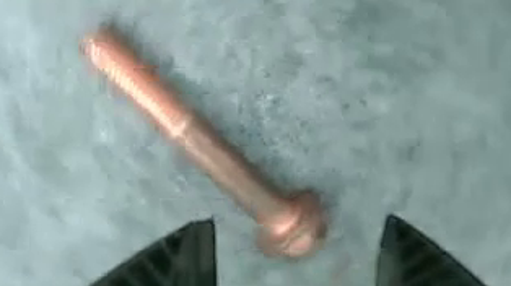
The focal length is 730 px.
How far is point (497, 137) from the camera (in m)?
0.186
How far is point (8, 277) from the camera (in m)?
0.205
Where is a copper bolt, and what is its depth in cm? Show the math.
Position in the image: (207, 145)
Edges: (108, 25), (315, 248)
Size in pixels = √((315 − 108)² + (248 − 25)²) = 304 px
Actual size ≈ 7.9 cm
Distance from the camera = focal length × actual size / size in pixels = 730 × 7.9 / 304 = 19.0 cm
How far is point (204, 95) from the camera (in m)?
0.180
